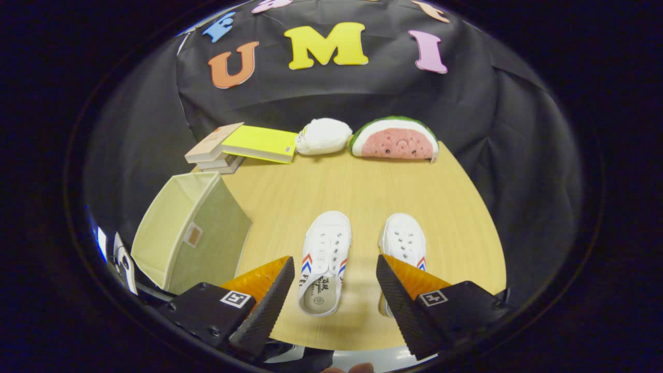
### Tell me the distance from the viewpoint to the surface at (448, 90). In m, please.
0.505 m

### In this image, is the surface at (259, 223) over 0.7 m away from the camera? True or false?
False

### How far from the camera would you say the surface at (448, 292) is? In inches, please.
2.3 in

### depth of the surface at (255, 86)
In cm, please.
56.8 cm

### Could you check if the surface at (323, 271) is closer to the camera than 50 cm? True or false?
True

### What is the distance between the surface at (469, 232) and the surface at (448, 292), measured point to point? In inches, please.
13.1 in

